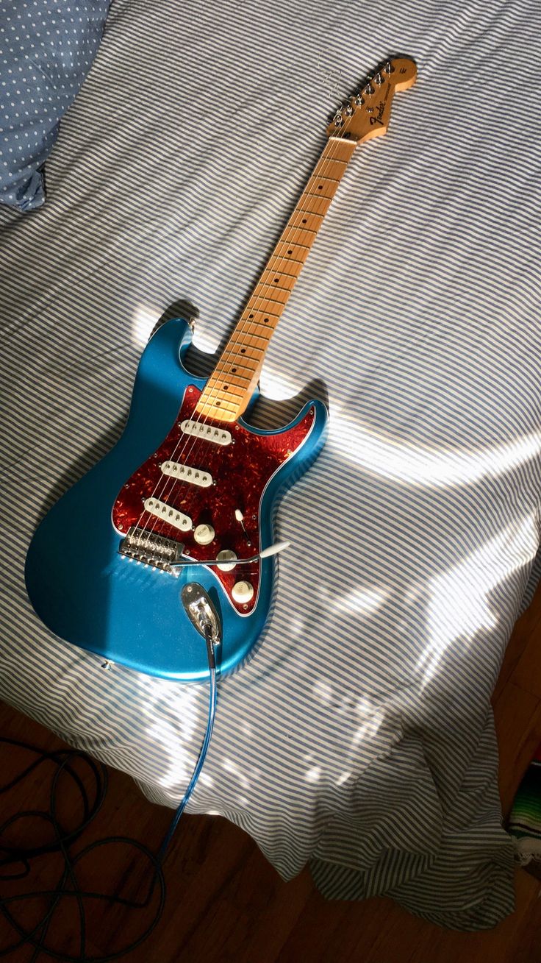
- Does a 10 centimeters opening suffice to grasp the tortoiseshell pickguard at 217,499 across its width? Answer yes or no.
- No
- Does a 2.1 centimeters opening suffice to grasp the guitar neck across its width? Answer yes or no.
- No
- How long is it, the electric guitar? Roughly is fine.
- 93 centimeters
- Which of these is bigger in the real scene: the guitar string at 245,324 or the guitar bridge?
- The guitar string
